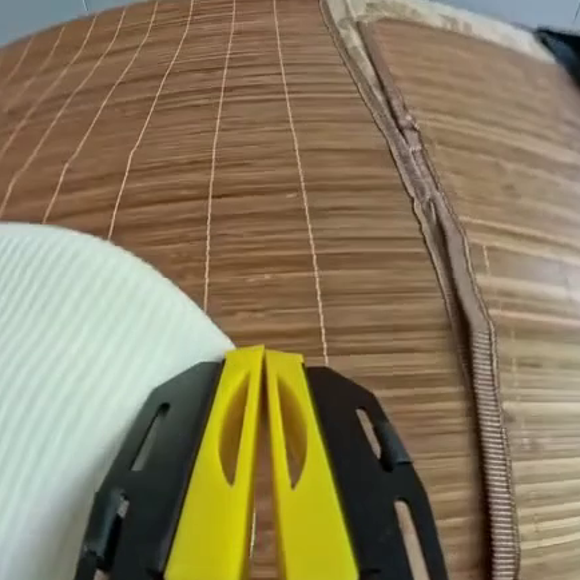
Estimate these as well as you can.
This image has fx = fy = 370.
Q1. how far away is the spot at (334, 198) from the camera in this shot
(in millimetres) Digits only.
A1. 266

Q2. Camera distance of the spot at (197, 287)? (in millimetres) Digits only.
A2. 222

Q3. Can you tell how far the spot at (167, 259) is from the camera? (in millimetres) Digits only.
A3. 235

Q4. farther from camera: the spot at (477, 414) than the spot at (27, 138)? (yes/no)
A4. No

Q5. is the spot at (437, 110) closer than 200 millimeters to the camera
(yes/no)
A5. No

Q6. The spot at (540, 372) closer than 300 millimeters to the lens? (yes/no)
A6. Yes

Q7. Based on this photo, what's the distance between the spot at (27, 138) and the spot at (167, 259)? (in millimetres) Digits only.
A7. 288

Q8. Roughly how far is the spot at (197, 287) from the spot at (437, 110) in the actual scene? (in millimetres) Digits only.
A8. 317

